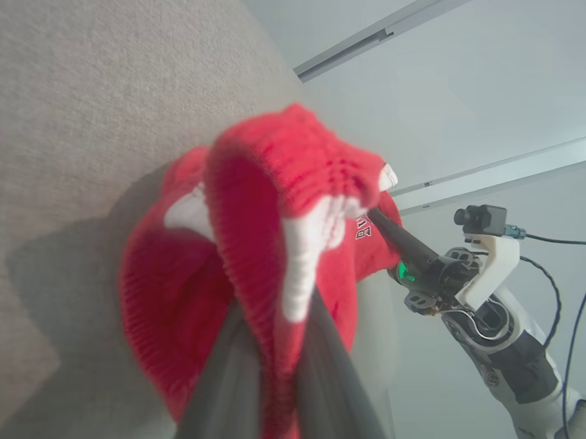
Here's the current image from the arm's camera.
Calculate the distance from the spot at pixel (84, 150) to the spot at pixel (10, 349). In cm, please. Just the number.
7.3
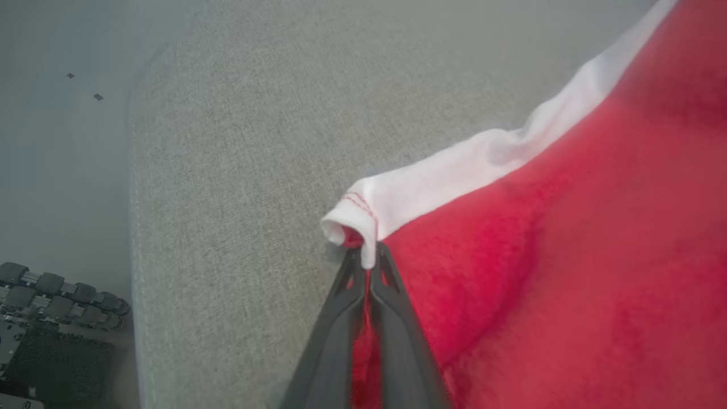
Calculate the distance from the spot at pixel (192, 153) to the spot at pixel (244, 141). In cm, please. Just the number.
3.2
